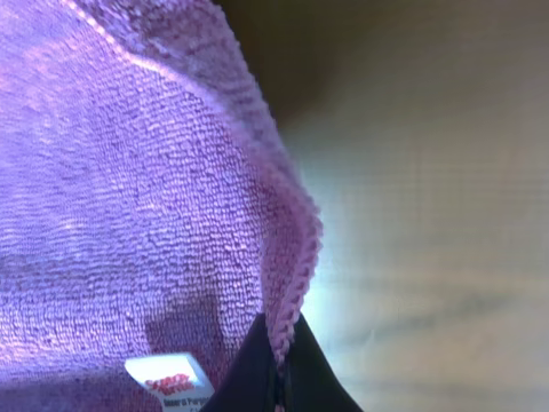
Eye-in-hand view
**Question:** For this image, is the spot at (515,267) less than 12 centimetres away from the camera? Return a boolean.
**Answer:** false

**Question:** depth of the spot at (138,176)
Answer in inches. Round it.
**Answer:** Depth: 6 inches.

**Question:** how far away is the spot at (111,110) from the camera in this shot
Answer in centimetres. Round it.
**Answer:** Somewhere near 14 centimetres.

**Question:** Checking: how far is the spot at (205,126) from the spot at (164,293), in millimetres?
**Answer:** I'd say 69 millimetres.

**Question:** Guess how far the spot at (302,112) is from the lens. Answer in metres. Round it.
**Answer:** Approximately 0.13 metres.

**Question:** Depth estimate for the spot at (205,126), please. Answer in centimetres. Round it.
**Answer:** 13 centimetres or so.

